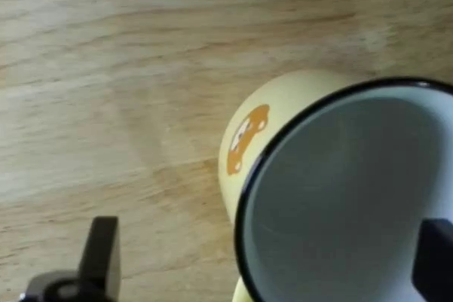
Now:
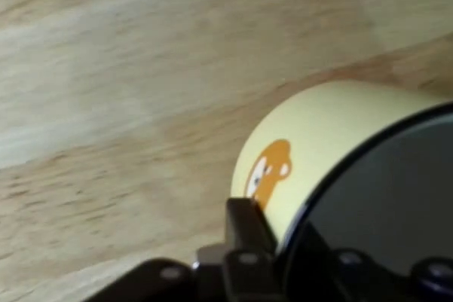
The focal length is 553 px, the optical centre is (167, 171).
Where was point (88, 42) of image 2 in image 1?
[1, 121]
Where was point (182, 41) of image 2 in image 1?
[79, 127]
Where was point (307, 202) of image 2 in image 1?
moved
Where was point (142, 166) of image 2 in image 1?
[41, 226]
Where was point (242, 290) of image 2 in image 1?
on the gripper
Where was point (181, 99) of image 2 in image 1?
[76, 174]
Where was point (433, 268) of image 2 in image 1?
on the gripper
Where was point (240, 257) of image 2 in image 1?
on the gripper
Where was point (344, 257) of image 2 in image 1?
on the gripper
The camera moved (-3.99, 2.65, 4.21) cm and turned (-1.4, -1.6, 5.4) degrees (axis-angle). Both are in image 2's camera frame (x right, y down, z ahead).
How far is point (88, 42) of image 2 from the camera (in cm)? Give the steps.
In image 1: (1, 121)
Lens distortion: small
Without the rotation = (1, 121) rotated by (1.4, 1.6, -5.4) degrees = (13, 123)
Parallax in y = 123 − 42 = 81 px
Pixels from centre = 123 − 171 = -48 px
Depth = (focal length × move down − pixels from centre × move ahead) / parallax = (553 × 2.65 − (-48) × 4.21) / 81 = (1465.45 − (-202.08)) / 81 = 1667.53 / 81 = 20.6 cm
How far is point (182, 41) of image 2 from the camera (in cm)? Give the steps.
In image 1: (79, 127)
Lens distortion: small
Without the rotation = (79, 127) rotated by (1.4, 1.6, -5.4) degrees = (90, 121)
Parallax in x = 90 − 182 = -92 px
Pixels from centre = 90 − 167 = -77 px
Depth = (focal length × move right − pixels from centre × move ahead) / parallax = (553 × (-3.99) − (-77) × 4.21) / (-92) = (-2206.47 − (-324.17)) / (-92) = -1882.3 / (-92) = 20.5 cm
